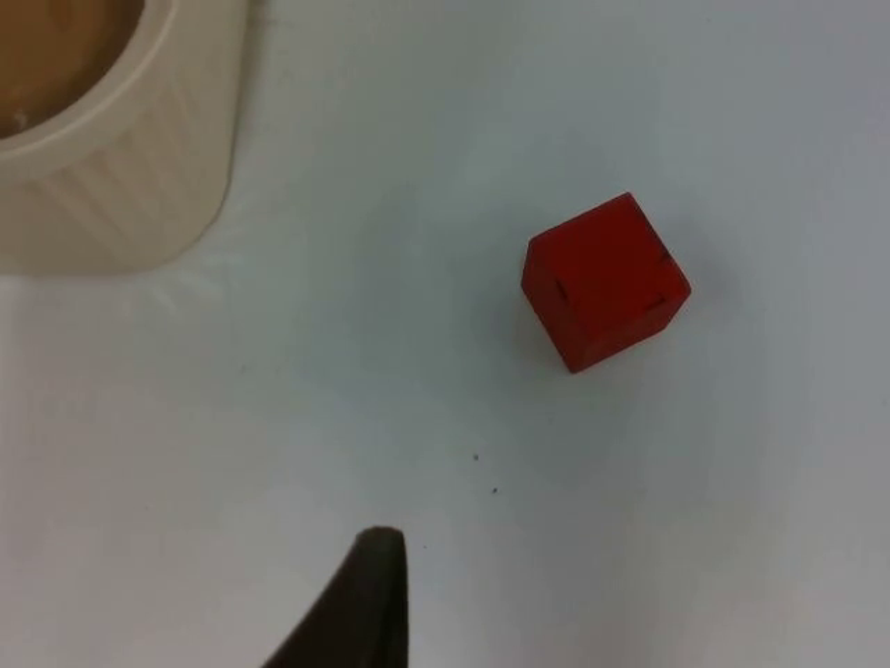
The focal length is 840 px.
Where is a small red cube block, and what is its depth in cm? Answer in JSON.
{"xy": [604, 284], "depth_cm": 34.4}
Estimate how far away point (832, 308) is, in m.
0.398
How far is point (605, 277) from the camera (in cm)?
34.5
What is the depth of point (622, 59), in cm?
44.0
